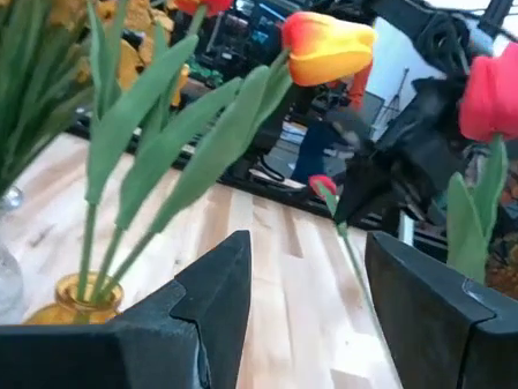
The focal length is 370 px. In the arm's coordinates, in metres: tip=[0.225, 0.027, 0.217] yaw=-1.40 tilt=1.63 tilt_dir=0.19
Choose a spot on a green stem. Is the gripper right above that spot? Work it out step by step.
Green stem: at (90, 206)
Going straight down, the gripper lands: below the image
Offset right in the image ~ -0.098 m
Offset up in the image ~ 0.093 m
Image right, in the arm's axes = (cos(yaw), sin(yaw)) = (cos(-1.40), sin(-1.40)) = (0.170, -0.985)
Image up, in the arm's axes = (-sin(yaw), cos(yaw)) = (0.985, 0.170)
Move = offset right * image right + offset up * image up = -0.098 * (0.170, -0.985) + 0.093 * (0.985, 0.170) = (0.075, 0.112) m
Target = tip + move = (0.225, 0.027) + (0.075, 0.112) = (0.300, 0.139) m
Distance to move = sqrt(0.075**2 + 0.112**2) = 0.135 m
Lined up (within 0.02 m)? 0.135 >= 0.02, so no
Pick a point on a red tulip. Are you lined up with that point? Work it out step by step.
Red tulip: at (500, 107)
Going straight down, the gripper lands: below the image
Offset right in the image ~ 0.071 m
Offset up in the image ~ 0.069 m
Image right, in the arm's axes = (cos(yaw), sin(yaw)) = (cos(-1.40), sin(-1.40)) = (0.170, -0.985)
Image up, in the arm's axes = (-sin(yaw), cos(yaw)) = (0.985, 0.170)
Move = offset right * image right + offset up * image up = 0.071 * (0.170, -0.985) + 0.069 * (0.985, 0.170) = (0.080, -0.058) m
Target = tip + move = (0.225, 0.027) + (0.080, -0.058) = (0.305, -0.031) m
Distance to move = sqrt(0.080**2 + (-0.058)**2) = 0.099 m
Lined up (within 0.02 m)? 0.099 >= 0.02, so no
